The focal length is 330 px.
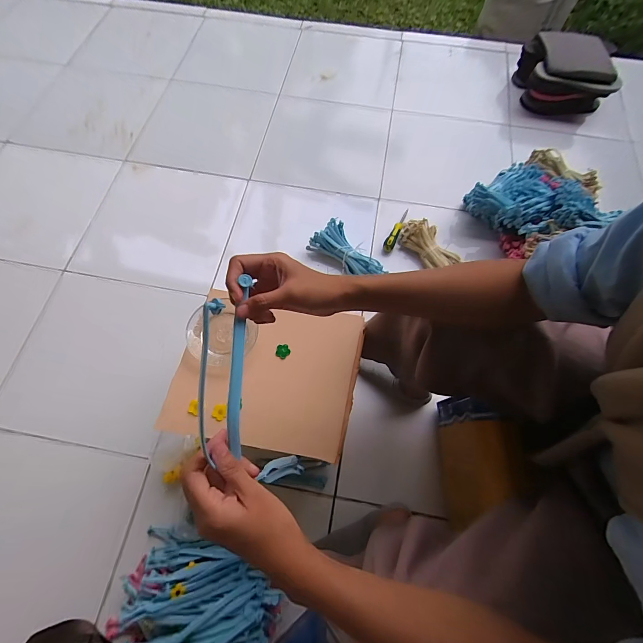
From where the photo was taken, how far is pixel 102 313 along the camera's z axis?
797 mm

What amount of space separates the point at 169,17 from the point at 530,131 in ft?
4.47

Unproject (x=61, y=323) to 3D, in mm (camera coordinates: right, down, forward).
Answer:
(-612, 5, 768)

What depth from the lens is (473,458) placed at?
55.4 centimetres

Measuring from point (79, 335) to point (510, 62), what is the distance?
5.232 ft

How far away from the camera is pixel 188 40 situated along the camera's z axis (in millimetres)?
1289

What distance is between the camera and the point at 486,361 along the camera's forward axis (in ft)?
1.33

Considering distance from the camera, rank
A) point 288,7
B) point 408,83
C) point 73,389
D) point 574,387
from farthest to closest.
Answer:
1. point 288,7
2. point 408,83
3. point 73,389
4. point 574,387

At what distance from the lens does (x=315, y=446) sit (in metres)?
0.49

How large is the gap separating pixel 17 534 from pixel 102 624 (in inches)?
9.91

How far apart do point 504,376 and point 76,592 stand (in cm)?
86.0

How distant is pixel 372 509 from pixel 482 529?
0.33m

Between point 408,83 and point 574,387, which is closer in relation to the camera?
point 574,387

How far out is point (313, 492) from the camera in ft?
2.24

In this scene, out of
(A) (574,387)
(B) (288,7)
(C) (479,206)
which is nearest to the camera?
(A) (574,387)

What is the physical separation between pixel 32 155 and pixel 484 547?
144.5 centimetres

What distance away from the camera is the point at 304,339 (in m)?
0.55

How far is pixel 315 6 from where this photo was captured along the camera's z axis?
1617 millimetres

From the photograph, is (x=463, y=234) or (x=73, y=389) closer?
(x=73, y=389)

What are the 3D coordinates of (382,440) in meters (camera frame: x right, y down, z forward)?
(0.134, 0.263, 0.720)

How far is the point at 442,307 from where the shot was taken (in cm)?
34.3

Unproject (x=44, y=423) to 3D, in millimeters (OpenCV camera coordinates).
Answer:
(-603, 222, 713)

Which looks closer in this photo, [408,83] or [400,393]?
[400,393]
